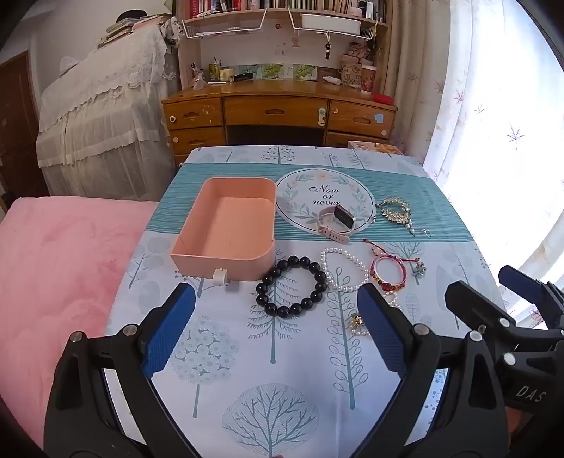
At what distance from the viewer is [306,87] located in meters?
1.028

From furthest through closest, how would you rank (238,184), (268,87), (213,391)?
(268,87) > (238,184) > (213,391)

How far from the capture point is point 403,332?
6.8cm

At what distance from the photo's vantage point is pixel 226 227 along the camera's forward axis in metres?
0.357

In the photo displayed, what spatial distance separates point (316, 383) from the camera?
0.188 meters

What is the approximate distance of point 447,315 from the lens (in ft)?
0.744

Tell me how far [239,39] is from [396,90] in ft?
3.556

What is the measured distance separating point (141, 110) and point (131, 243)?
0.868m

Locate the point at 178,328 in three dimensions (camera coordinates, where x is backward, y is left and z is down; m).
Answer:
(-0.088, 0.047, 0.052)

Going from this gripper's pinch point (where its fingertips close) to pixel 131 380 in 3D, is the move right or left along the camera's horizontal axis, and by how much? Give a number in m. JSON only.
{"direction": "left", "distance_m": 0.045}

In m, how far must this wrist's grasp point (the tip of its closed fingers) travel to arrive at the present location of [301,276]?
0.172

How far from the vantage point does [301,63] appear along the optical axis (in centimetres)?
120.3

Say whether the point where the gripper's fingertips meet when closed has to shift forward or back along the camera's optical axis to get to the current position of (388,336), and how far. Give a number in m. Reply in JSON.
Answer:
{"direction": "back", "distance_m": 0.057}

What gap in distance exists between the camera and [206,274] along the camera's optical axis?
0.918ft

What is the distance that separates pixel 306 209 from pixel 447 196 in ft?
1.905

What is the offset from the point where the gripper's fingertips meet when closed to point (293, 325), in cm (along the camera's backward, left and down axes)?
(-11.1, -2.1, 9.3)

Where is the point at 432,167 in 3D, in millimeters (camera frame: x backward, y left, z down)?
(-677, -617, -212)

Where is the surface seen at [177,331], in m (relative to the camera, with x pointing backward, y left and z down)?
(-0.087, 0.047, 0.053)

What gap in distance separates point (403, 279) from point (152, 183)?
132.7 centimetres

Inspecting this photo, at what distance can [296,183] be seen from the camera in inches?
17.78

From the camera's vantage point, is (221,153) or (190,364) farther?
(221,153)

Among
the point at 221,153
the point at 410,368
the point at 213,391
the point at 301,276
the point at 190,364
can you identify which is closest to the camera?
the point at 410,368

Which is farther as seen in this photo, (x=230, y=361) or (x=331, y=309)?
(x=331, y=309)

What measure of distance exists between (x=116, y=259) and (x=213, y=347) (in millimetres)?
416

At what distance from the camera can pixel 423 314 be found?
237mm

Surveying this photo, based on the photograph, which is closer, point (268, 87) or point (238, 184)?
point (238, 184)

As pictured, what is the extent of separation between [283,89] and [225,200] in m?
0.837
